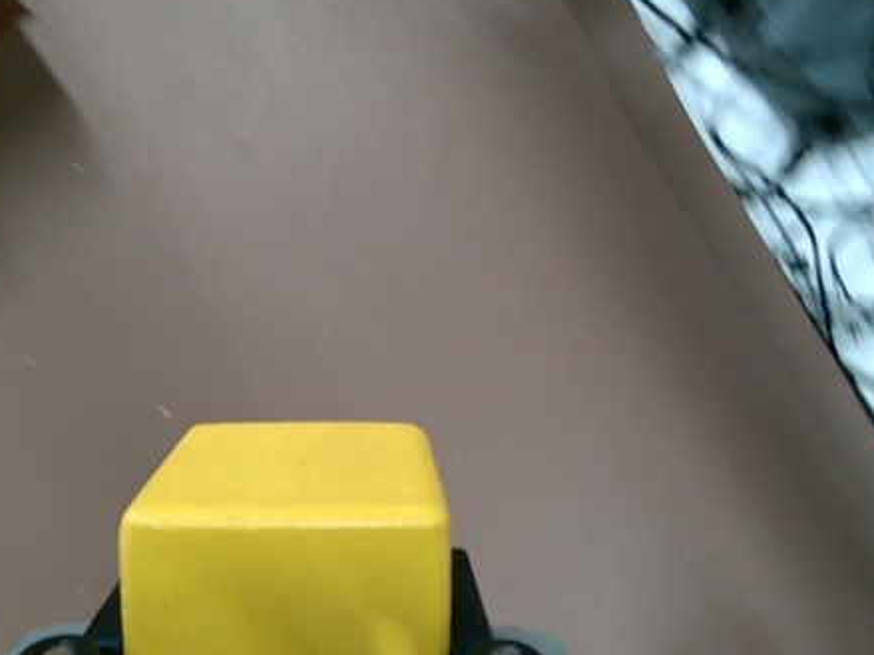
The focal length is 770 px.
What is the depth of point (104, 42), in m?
0.55
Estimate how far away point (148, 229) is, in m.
0.56
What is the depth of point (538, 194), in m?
0.58
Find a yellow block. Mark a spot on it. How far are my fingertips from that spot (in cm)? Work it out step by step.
Where the fingertips would meet: pixel (308, 590), depth ~ 16.4 cm
Yellow block: pixel (285, 560), depth ~ 11.7 cm
Ahead = object depth - fingertip depth = 11.7 - 16.4 = -4.7 cm
Right of the fingertips ~ 0.0 cm
Down from the fingertips ~ -2.2 cm
Total distance = sqrt(ahead**2 + right**2 + down**2) = sqrt((-4.7)**2 + 0.0**2 + (-2.2)**2) = 5.2 cm
